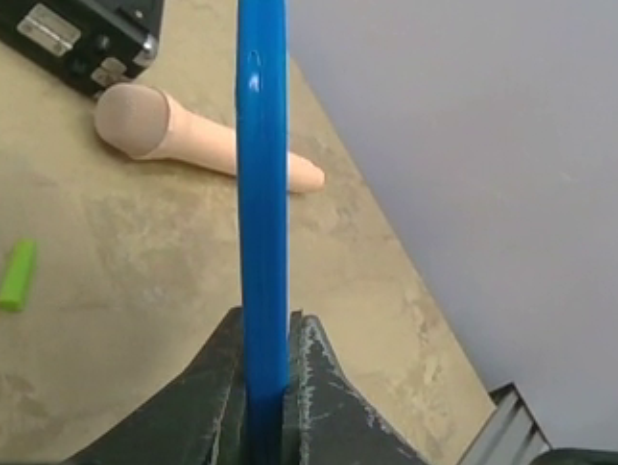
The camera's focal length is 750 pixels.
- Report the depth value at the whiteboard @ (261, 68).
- Roughly 9.4 centimeters.
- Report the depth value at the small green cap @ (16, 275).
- Roughly 38.4 centimeters.
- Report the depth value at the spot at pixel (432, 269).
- Roughly 80.7 centimeters.
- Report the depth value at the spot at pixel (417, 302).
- Roughly 74.5 centimeters.
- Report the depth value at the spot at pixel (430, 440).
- Roughly 63.0 centimeters.
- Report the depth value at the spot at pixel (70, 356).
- Roughly 39.4 centimeters.
